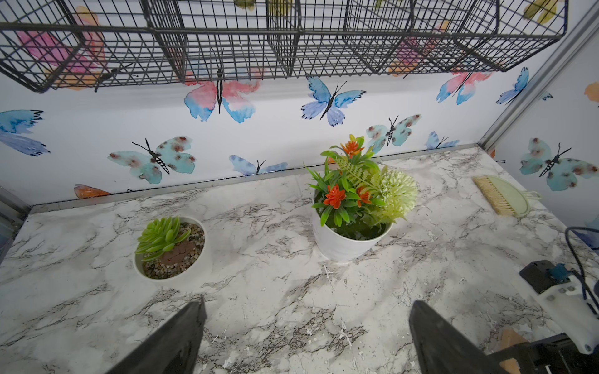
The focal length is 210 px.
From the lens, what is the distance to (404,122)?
0.52 meters

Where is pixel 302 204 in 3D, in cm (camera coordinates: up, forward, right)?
(-2.9, 45.8, 0.0)

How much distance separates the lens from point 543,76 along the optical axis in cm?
50.5

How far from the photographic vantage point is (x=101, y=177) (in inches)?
16.60

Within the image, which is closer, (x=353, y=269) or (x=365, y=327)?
(x=365, y=327)

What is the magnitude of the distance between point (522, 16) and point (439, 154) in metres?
0.30

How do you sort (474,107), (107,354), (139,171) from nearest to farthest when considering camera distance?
1. (107,354)
2. (139,171)
3. (474,107)

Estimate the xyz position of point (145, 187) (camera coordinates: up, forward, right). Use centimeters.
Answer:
(0.6, 46.4, -34.8)

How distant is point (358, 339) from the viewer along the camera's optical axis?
1.056ft

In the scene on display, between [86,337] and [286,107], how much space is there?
45.8cm

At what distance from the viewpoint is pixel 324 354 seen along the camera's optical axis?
1.007 feet

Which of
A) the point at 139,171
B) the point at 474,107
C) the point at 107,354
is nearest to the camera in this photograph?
the point at 107,354

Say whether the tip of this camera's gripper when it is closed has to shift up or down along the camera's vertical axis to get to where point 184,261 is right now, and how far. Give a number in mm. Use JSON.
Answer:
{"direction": "down", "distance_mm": 41}

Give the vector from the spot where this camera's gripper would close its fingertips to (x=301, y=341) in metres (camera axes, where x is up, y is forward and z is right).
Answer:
(-0.161, 0.218, -0.001)

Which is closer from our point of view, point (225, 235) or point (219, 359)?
point (219, 359)

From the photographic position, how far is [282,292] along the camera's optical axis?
35.0cm

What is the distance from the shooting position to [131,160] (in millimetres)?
413

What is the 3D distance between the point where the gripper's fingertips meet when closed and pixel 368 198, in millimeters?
212

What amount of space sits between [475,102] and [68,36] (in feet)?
2.56

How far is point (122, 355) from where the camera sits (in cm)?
28.5

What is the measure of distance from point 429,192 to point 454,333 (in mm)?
513

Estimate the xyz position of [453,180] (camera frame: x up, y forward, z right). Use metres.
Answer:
(0.025, 0.548, 0.395)

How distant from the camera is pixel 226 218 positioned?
0.42 metres

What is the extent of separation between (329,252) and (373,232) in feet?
0.27

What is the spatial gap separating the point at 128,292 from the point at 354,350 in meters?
0.36

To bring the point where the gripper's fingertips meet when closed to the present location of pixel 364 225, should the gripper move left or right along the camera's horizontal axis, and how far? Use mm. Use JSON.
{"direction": "right", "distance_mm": 99}
